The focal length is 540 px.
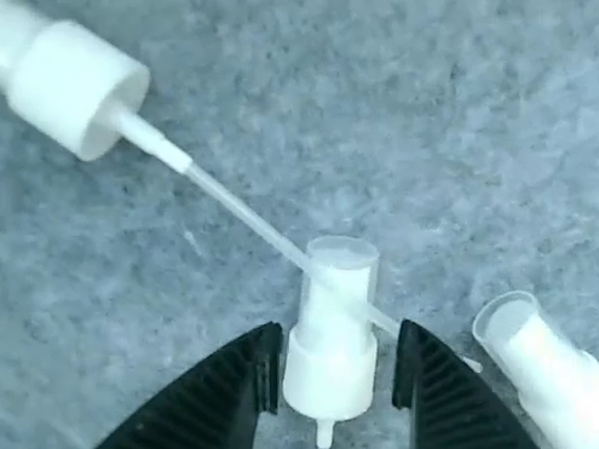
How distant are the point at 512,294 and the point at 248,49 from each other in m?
0.09

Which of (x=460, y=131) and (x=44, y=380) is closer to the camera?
(x=460, y=131)

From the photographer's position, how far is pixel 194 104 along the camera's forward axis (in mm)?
126

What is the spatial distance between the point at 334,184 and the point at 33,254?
0.08 metres

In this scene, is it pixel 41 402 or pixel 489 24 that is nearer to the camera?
pixel 489 24

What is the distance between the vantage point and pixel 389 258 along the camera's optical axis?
13.8cm

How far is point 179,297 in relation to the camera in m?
0.15

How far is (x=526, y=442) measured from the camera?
8.9 cm

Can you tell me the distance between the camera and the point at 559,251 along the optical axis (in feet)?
0.44

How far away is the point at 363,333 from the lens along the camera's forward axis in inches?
4.86

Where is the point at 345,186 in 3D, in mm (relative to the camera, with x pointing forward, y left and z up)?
(131, -11, 9)

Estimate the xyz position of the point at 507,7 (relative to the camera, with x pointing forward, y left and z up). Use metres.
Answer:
(0.115, -0.044, 0.046)

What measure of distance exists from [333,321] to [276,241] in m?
0.03

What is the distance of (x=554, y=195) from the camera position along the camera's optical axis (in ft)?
0.42

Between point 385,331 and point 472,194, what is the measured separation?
43 mm

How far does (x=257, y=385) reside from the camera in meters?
0.11

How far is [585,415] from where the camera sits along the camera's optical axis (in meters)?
0.13

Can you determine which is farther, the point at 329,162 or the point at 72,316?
the point at 72,316

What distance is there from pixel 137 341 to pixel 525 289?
10.5 cm

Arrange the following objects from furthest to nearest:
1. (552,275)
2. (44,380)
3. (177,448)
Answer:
(44,380) → (552,275) → (177,448)

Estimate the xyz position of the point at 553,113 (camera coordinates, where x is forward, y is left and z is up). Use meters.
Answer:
(0.122, -0.057, 0.025)

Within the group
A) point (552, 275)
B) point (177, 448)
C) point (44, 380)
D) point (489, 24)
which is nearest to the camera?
point (177, 448)

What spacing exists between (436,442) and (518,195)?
0.07 m
